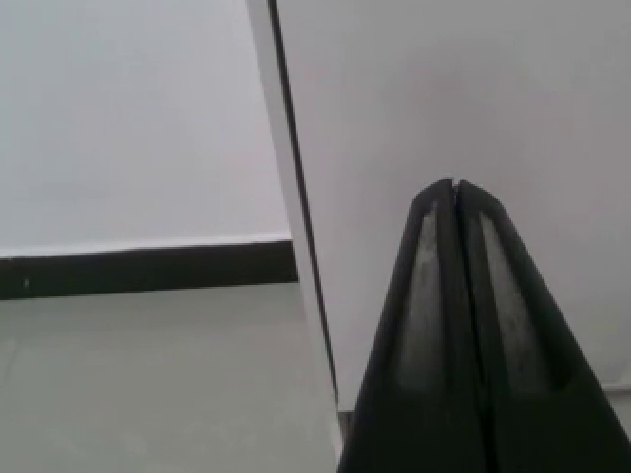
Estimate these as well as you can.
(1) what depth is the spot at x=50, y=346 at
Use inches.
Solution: 29.7
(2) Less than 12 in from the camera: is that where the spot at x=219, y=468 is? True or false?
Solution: False.
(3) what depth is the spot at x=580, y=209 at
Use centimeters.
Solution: 34.8
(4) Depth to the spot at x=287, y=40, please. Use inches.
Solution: 10.7
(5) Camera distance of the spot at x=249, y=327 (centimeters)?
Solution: 73.6
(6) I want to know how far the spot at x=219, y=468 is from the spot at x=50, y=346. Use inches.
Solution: 10.1
